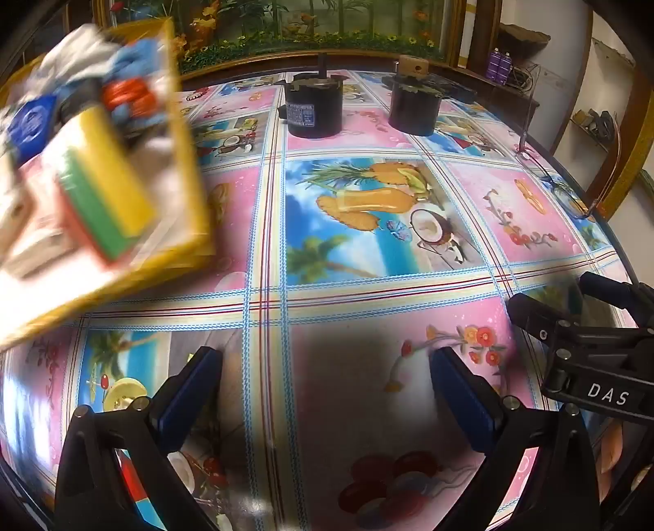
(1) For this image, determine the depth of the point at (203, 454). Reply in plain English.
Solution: Approximately 85 mm.
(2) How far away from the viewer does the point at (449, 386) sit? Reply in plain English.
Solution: Estimated at 89 mm.
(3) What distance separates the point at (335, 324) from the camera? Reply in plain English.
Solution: About 125 mm.
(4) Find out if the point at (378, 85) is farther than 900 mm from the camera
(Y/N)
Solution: N
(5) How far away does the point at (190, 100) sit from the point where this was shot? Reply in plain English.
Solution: It's 383 mm away.
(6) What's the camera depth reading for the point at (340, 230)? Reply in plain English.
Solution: Its depth is about 159 mm.
